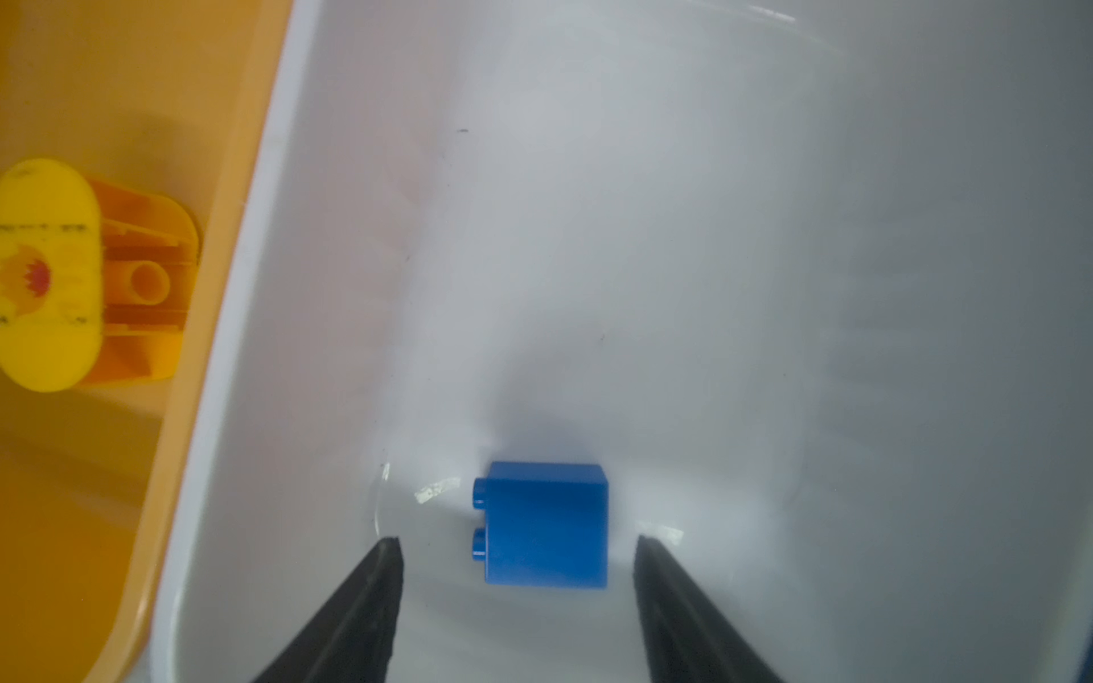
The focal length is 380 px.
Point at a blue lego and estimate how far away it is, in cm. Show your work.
Pixel: (541, 542)
Opposite edges: (485, 523), (607, 526)
Size in the image = sqrt((607 - 485)^2 + (526 - 523)^2) = 122 px
True size ≈ 3.8 cm
Distance from the camera = focal length * true size / size in the image = 380 * 3.8 / 122 = 11.8 cm
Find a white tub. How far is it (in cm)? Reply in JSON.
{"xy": [696, 245], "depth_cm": 13.0}
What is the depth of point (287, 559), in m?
0.105
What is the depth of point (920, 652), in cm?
8.1
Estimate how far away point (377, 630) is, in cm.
8.3
